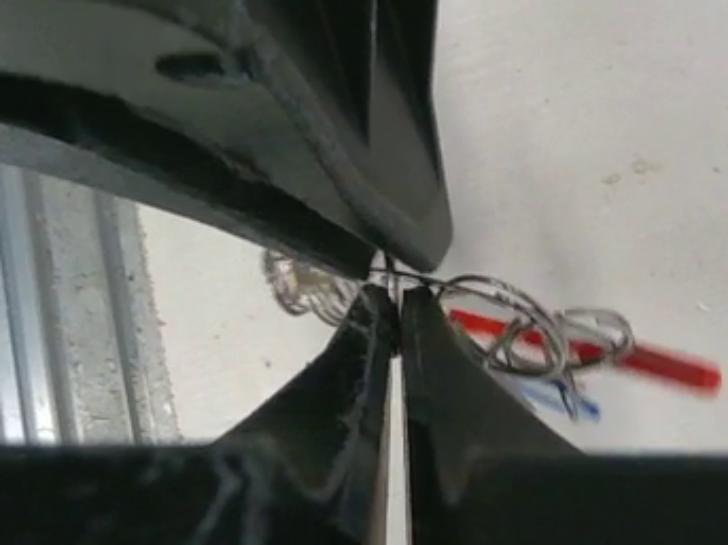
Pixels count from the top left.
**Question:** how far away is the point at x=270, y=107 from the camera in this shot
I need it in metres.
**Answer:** Roughly 0.082 m.

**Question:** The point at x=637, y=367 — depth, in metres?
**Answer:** It's 0.306 m away.

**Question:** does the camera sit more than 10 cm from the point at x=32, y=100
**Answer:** No

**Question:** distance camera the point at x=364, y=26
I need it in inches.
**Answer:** The point at x=364, y=26 sits about 4.1 in away.

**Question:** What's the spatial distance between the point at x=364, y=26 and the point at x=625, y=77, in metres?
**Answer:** My estimate is 0.246 m.

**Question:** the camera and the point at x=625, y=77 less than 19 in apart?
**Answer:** Yes

